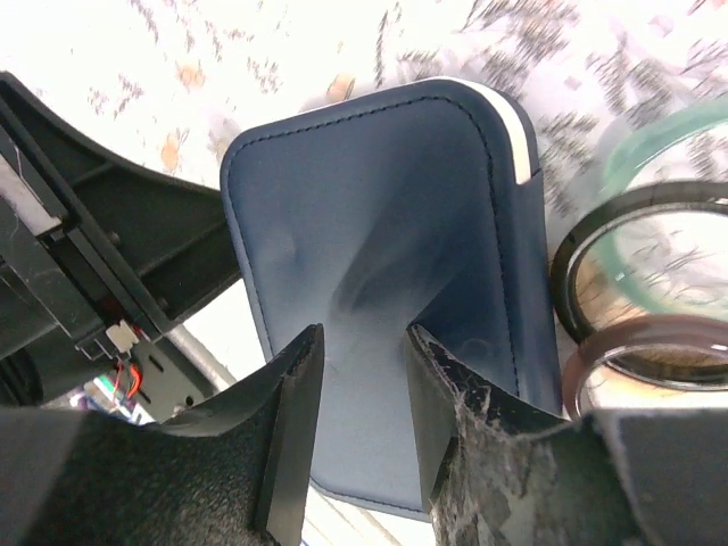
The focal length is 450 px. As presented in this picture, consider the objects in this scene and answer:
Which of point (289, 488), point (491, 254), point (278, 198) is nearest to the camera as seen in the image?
point (289, 488)

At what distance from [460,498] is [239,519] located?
3.2 cm

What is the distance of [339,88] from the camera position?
188 millimetres

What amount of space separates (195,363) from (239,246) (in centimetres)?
15.9

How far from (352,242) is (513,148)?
5.6 centimetres

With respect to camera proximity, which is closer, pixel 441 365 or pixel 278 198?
pixel 441 365

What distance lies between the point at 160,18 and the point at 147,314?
0.519ft

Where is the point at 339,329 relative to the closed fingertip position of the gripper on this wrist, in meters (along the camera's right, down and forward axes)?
(-0.009, 0.000, 0.009)

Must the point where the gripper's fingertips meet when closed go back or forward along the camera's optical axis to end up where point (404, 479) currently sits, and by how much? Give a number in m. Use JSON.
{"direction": "forward", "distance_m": 0.025}

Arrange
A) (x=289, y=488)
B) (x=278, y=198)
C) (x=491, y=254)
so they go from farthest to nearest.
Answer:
(x=278, y=198) > (x=491, y=254) > (x=289, y=488)

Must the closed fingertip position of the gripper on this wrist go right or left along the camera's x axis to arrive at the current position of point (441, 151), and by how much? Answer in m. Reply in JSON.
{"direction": "right", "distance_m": 0.021}

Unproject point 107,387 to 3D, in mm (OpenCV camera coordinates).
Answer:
(-215, 90, 364)

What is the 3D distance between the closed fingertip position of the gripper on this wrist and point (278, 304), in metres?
0.04

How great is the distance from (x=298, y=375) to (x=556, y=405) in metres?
0.10

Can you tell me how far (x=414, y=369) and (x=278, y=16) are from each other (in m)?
0.16

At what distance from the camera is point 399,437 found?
0.547 ft

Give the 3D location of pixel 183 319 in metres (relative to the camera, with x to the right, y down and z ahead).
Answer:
(-0.071, 0.016, 0.171)

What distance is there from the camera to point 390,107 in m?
0.13

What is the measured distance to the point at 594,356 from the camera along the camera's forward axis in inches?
6.06

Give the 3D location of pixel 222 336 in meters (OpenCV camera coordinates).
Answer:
(-0.090, 0.036, 0.275)

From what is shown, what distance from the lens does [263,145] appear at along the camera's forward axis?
0.495 feet

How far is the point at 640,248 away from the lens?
0.15m

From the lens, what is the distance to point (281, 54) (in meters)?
0.20

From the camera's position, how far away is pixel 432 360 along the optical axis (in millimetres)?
109

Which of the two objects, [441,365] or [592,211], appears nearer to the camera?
[441,365]

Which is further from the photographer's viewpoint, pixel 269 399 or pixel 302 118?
pixel 302 118

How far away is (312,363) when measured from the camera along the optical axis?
0.385ft
